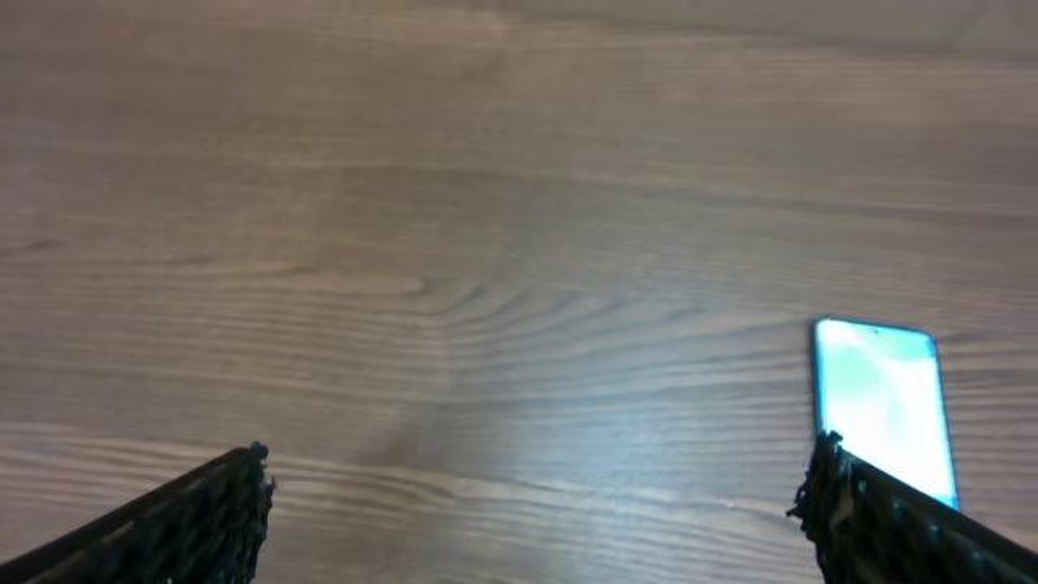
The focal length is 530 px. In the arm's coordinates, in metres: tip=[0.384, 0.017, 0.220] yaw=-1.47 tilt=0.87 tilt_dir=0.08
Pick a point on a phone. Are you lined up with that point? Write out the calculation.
Phone: pixel (878, 364)
Spot straight below the gripper: (504, 508)
Offset right in the picture ≈ 0.235 m
Offset up in the picture ≈ 0.087 m
Picture right, in the arm's axes = (cos(yaw), sin(yaw)) = (cos(-1.47), sin(-1.47)) = (0.101, -0.995)
Picture up, in the arm's axes = (-sin(yaw), cos(yaw)) = (0.995, 0.101)
Move = offset right × picture right + offset up × picture up = 0.235 × (0.101, -0.995) + 0.087 × (0.995, 0.101) = (0.110, -0.225) m
New position = tip + move = (0.384, 0.017) + (0.110, -0.225) = (0.494, -0.208) m
Length of the move = √(0.110² + (-0.225)²) = 0.250 m
Lined up (within 0.02 m)? 0.250 ≥ 0.02, so no
